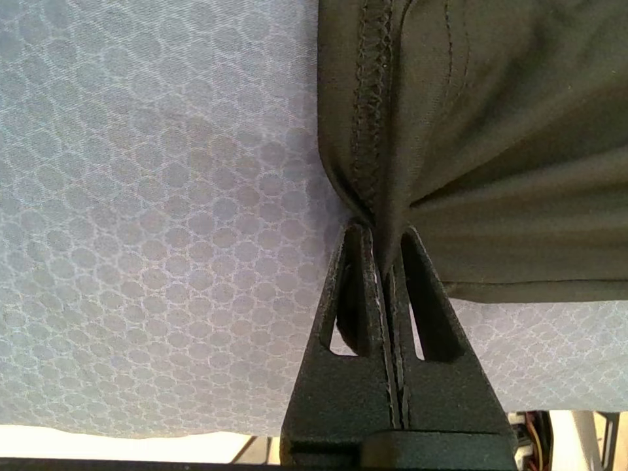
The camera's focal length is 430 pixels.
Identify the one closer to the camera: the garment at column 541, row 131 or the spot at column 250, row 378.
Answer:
the garment at column 541, row 131
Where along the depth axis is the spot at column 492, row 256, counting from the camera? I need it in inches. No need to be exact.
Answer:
5 in
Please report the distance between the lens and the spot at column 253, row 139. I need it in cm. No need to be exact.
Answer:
12 cm
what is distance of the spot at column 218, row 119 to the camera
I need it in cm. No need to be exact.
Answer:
12 cm
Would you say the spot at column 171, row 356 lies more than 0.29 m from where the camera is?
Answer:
no
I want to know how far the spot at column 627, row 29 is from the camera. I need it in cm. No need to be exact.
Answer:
10 cm
